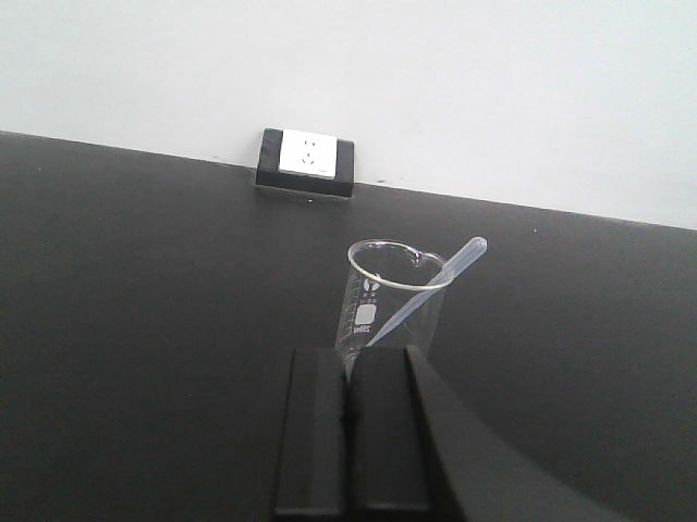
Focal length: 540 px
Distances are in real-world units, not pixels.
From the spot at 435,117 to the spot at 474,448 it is 0.83 m.
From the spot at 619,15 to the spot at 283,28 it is 0.51 m.
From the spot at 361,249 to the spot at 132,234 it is 0.29 m.
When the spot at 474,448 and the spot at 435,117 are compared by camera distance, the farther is the spot at 435,117.
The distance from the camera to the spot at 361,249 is 0.40 m.
